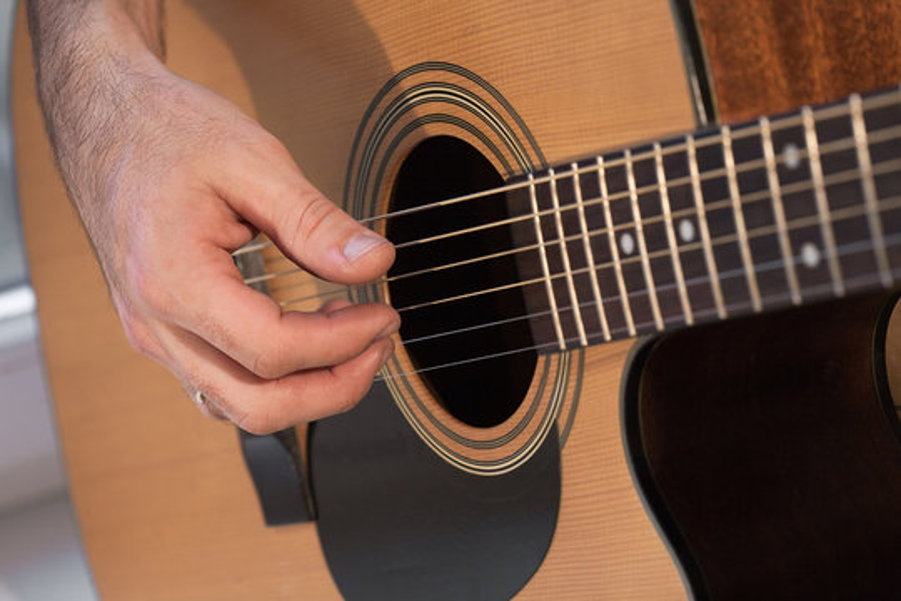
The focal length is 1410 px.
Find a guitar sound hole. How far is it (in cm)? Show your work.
Location: (468, 324)
Endpoints: (434, 137), (484, 424)
Apparent size = √((484 - 434)² + (424 - 137)²) = 291 px
True size ≈ 10.2 cm
Distance from the camera = focal length · true size / apparent size = 1410 · 10.2 / 291 = 49.4 cm
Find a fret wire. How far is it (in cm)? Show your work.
Location: (870, 189)
Endpoints: (853, 94), (886, 286)
Apparent size = √((886 - 853)² + (286 - 94)²) = 195 px
True size ≈ 5.1 cm
Distance from the camera = focal length · true size / apparent size = 1410 · 5.1 / 195 = 36.9 cm
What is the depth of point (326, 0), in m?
0.53
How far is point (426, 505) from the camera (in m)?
0.52
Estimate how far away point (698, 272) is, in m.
0.40
